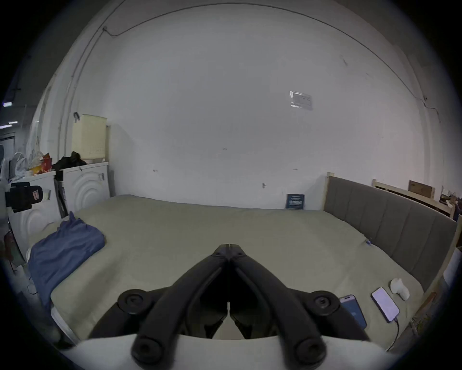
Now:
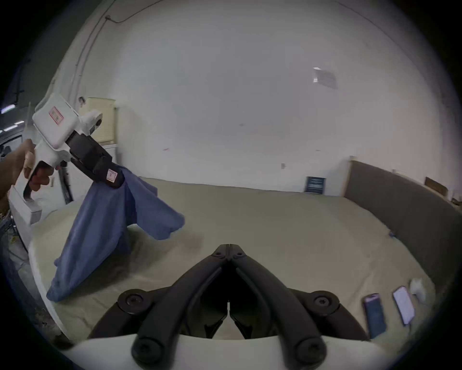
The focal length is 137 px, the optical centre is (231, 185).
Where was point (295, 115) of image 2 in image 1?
[274, 138]
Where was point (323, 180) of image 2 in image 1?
[303, 196]
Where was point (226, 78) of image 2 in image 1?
[212, 104]
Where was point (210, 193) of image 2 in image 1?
[196, 212]
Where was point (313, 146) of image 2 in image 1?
[292, 165]
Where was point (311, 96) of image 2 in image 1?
[290, 119]
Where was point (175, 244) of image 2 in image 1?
[167, 257]
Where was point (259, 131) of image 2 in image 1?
[241, 154]
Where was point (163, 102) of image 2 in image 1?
[153, 124]
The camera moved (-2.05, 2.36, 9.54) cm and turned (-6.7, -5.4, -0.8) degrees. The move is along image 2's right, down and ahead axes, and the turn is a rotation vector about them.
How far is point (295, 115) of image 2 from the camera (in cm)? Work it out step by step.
Match in image 1: (274, 138)
Lens distortion: too large to triangulate
Depth ≈ 86.5 cm
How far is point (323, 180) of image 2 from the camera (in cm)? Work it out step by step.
Match in image 1: (303, 196)
Lens distortion: too large to triangulate
Depth ≈ 97.3 cm
